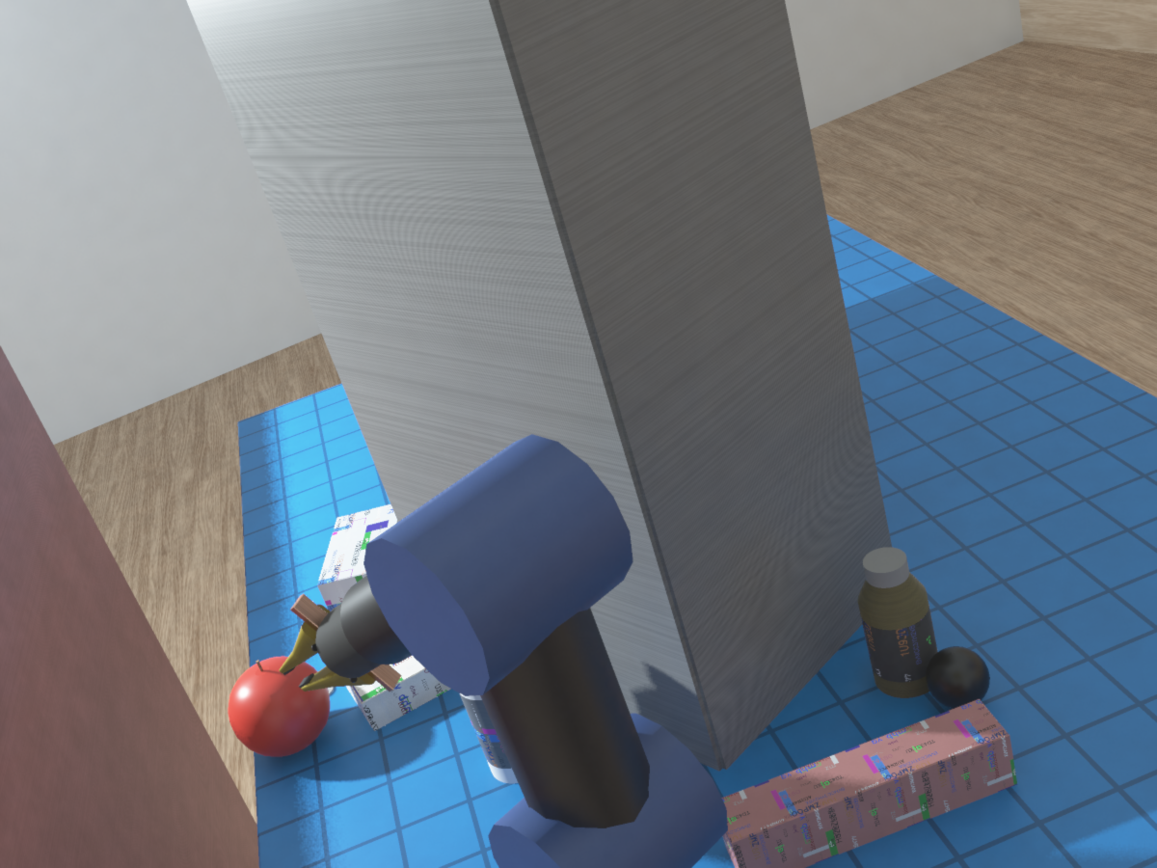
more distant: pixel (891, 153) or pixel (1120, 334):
pixel (891, 153)
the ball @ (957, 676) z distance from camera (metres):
0.869
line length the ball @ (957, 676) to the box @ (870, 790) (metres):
0.121
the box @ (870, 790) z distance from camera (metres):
0.794
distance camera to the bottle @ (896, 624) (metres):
0.885
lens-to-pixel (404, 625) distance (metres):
0.588
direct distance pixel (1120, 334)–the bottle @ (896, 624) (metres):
2.268
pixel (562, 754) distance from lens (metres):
0.598
